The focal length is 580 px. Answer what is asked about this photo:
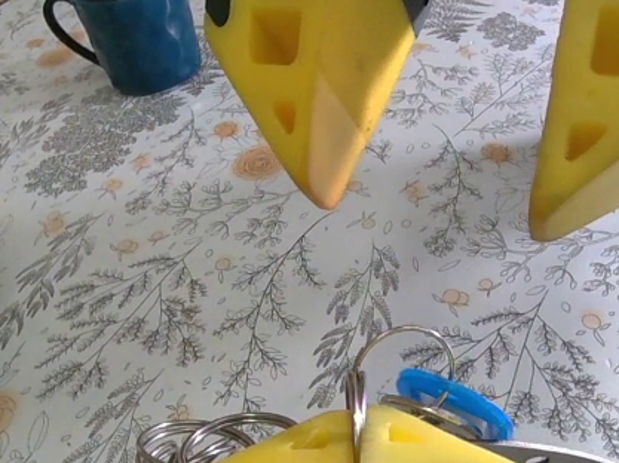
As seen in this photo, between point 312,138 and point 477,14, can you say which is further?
point 477,14

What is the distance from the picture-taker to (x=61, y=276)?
0.356m

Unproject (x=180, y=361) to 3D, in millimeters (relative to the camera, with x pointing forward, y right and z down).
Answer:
(297, -65, 66)

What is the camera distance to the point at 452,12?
1.780 feet

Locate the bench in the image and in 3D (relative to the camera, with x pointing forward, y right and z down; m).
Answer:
[164, 239], at (0.367, -0.090, 0.005)

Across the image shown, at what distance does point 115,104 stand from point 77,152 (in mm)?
67

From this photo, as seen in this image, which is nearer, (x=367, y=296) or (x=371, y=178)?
(x=367, y=296)

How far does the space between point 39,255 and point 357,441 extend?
0.343m

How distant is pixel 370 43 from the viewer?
0.392ft

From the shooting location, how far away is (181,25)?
0.484m

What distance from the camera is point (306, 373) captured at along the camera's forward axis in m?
0.281

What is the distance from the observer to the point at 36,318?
0.334 meters

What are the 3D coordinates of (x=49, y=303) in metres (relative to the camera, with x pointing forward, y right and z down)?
(0.341, -0.149, 0.041)

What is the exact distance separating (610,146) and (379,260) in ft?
0.818

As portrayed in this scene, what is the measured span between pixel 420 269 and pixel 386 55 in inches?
7.99

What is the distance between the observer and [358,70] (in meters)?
0.116

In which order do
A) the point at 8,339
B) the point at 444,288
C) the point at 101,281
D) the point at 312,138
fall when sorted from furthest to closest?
the point at 101,281 > the point at 8,339 > the point at 444,288 > the point at 312,138

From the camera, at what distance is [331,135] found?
0.108 metres
